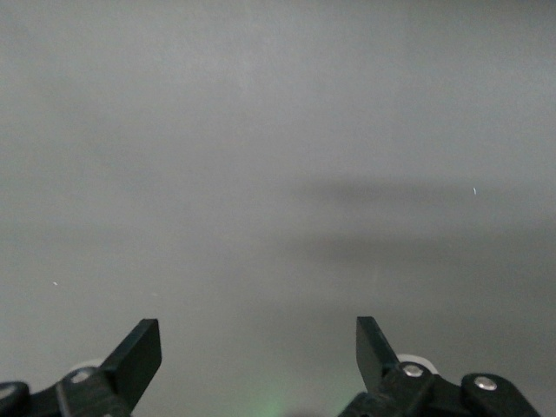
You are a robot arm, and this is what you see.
Q1. The surface at x=481, y=18: more than 100 cm from the lens or not?
(a) No
(b) Yes
A1. (a) No

Q2. What's the depth to the surface at x=35, y=338?
(a) 16.3 cm
(b) 65.8 cm
(c) 32.7 cm
(d) 8.1 cm
A2. (b) 65.8 cm

Q3. From the camera's point of view, which is nearer: the surface at x=287, y=85 or the surface at x=246, y=290?
(a) the surface at x=246, y=290
(b) the surface at x=287, y=85
A3. (b) the surface at x=287, y=85

Q4. Quick one: depth of the surface at x=356, y=241?
(a) 173.4 cm
(b) 312.0 cm
(c) 96.3 cm
(d) 53.5 cm
A4. (d) 53.5 cm

Q5. Work out how far the surface at x=356, y=241 is from the surface at x=246, y=290.
(a) 10.1 cm
(b) 20.6 cm
A5. (b) 20.6 cm

